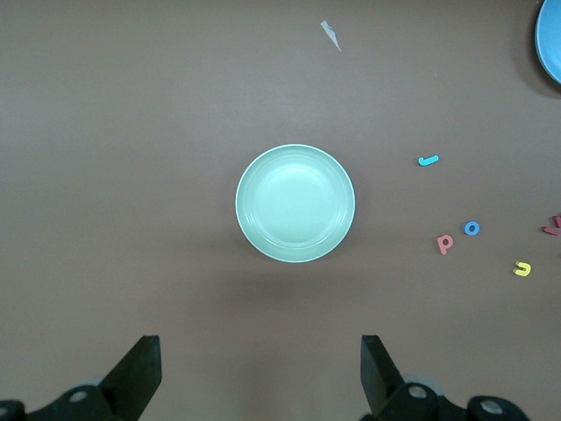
For the TCP to aim directly at the green plate at (294, 195), the required in-plane correction is three centimetres to the right and six centimetres up.
The fingertips would draw even with the green plate at (294, 195) after a forward move of forty-two centimetres.
